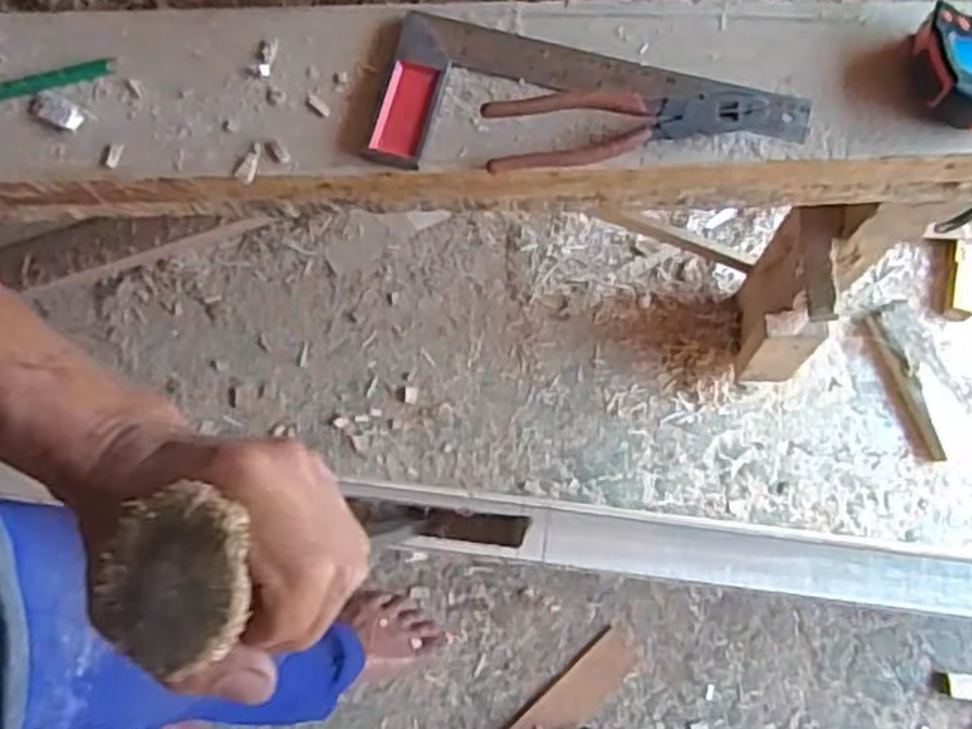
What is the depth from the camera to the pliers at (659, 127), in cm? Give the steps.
Edge pixels: (489, 117), (736, 93)
Real size across the view ≈ 17.3 cm
Size in pixels = √((736 - 489)² + (117 - 93)²) = 248 px
Focal length ≈ 870 px
Distance = focal length × real size / size in pixels = 870 × 17.3 / 248 = 60.7 cm
